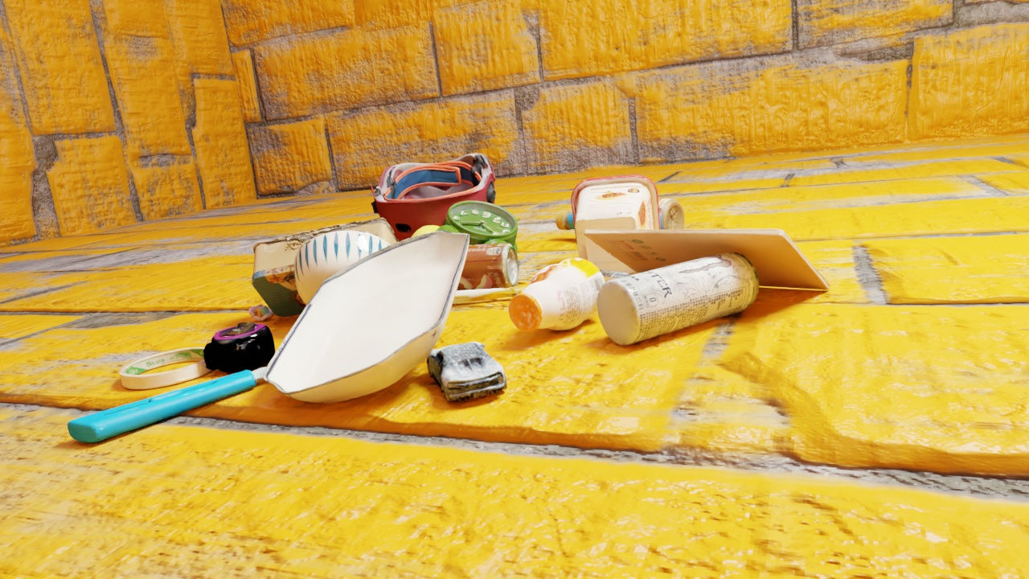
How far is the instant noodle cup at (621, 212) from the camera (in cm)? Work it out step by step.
Opposite edges: (616, 176), (616, 271)
Actual size ≈ 12.3 cm
Apparent size = 271 - 176 = 95 px
Focal length ≈ 740 px
Depth = focal length × actual size / apparent size = 740 × 12.3 / 95 = 95.8 cm
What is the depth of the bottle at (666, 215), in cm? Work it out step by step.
Opposite edges: (558, 214), (684, 214)
Actual size ≈ 19.9 cm
Apparent size = 684 - 558 = 126 px
Depth = focal length × actual size / apparent size = 740 × 19.9 / 126 = 116.9 cm
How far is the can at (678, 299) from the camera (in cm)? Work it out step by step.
Opposite edges: (599, 318), (757, 277)
Actual size ≈ 14.7 cm
Apparent size = √((757 - 599)² + (318 - 277)²) = 163 px
Depth = focal length × actual size / apparent size = 740 × 14.7 / 163 = 66.7 cm
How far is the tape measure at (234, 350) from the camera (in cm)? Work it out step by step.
Opposite edges: (203, 349), (274, 349)
Actual size ≈ 6.8 cm
Apparent size = 274 - 203 = 71 px
Depth = focal length × actual size / apparent size = 740 × 6.8 / 71 = 70.9 cm
